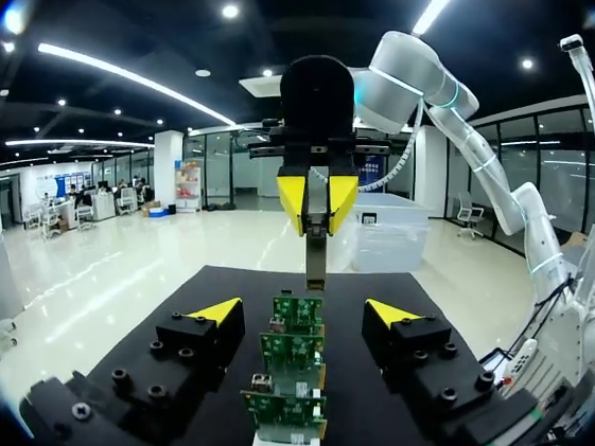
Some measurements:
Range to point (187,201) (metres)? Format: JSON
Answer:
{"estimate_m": 5.67}
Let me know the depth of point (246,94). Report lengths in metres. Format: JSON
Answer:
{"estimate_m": 3.78}
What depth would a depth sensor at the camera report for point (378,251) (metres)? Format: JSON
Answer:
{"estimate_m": 2.34}
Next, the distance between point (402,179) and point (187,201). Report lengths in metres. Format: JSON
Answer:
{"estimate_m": 5.76}
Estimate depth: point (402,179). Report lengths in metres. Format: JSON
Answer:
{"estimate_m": 5.11}
